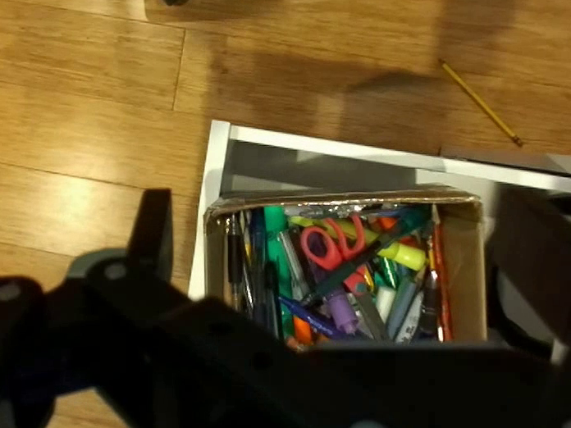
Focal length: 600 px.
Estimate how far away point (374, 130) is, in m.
0.977
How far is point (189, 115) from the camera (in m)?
1.014
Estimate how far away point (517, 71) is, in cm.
94.3
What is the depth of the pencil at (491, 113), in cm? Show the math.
Real size ~ 18.9 cm
Opposite edges: (439, 59), (522, 146)
Apparent size = sqrt((522 - 439)**2 + (146 - 59)**2) = 120 px
Distance from the camera = focal length * real size / apparent size = 600 * 18.9 / 120 = 94.5 cm
